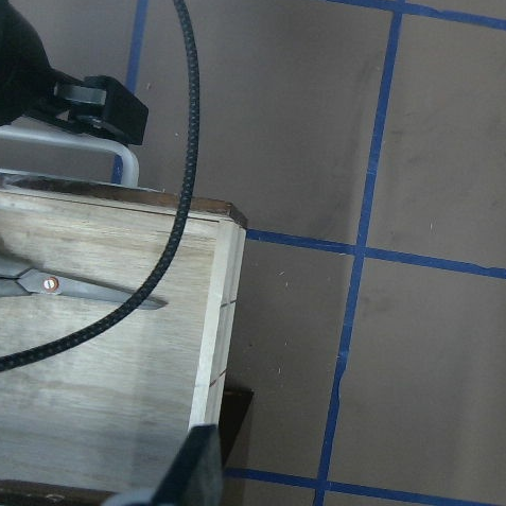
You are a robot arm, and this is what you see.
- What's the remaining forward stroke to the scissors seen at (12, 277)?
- 20.3 cm
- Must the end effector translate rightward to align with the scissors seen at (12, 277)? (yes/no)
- no
